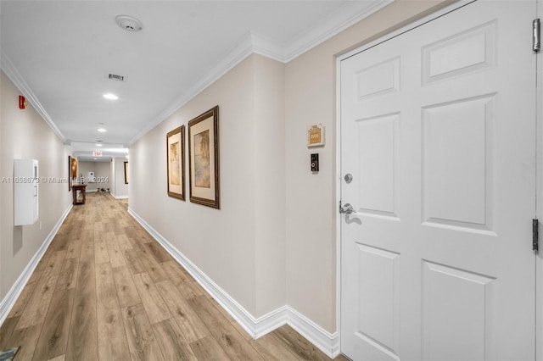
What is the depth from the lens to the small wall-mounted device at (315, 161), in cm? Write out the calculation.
Edge pixels: (314, 153), (314, 172)
True size parallel to the image plane ≈ 14.1 cm
Size in the image = 172 − 153 = 19 px
Focal length ≈ 250 px
Depth = focal length × true size / size in the image = 250 × 14.1 / 19 = 185.5 cm
